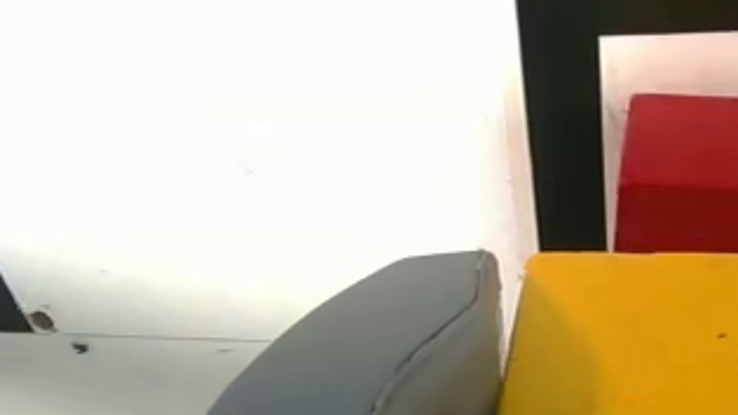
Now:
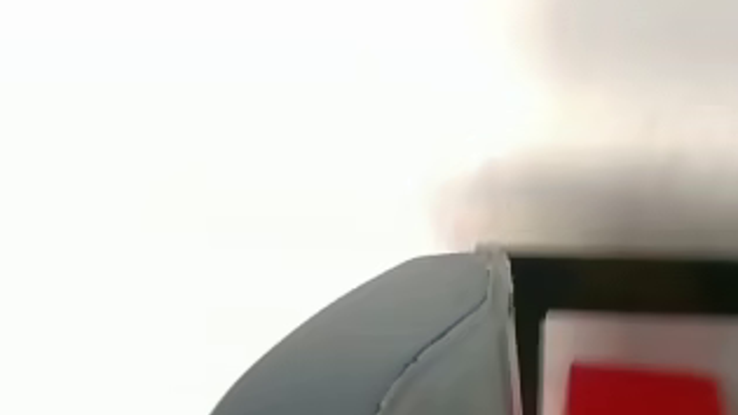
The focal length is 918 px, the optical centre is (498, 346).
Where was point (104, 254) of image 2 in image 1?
[115, 1]
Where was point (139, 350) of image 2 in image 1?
[168, 113]
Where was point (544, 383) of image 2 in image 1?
[605, 126]
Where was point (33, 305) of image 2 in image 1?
[56, 69]
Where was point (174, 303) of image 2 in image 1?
[195, 55]
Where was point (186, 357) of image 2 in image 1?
[216, 118]
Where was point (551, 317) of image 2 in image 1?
[607, 43]
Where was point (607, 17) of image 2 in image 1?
out of view
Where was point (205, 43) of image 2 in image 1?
out of view
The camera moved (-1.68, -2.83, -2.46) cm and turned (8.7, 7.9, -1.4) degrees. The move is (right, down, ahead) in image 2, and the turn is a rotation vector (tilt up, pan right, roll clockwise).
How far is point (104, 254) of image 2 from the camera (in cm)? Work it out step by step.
Match in image 1: (115, 1)
Lens distortion: small
With the camera's turn undone = (115, 1) rotated by (-8.7, -7.9, 1.4) degrees = (-14, 124)
Disparity in y = 124 − 254 = -130 px
Pixels from centre = 124 − 346 = -222 px
Depth = (focal length × move down − pixels from centre × move ahead) / disparity = (918 × (-2.83) − (-222) × (-2.46)) / (-130) = (-2597.94 − 546.12) / (-130) = -3144.06 / (-130) = 24.2 cm
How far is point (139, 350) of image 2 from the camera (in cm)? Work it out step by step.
Match in image 1: (168, 113)
Lens distortion: small
With the camera's turn undone = (168, 113) rotated by (-8.7, -7.9, 1.4) degrees = (33, 238)
Disparity in y = 238 − 350 = -112 px
Pixels from centre = 238 − 346 = -108 px
Depth = (focal length × move down − pixels from centre × move ahead) / disparity = (918 × (-2.83) − (-108) × (-2.46)) / (-112) = (-2597.94 − 265.68) / (-112) = -2863.62 / (-112) = 25.6 cm
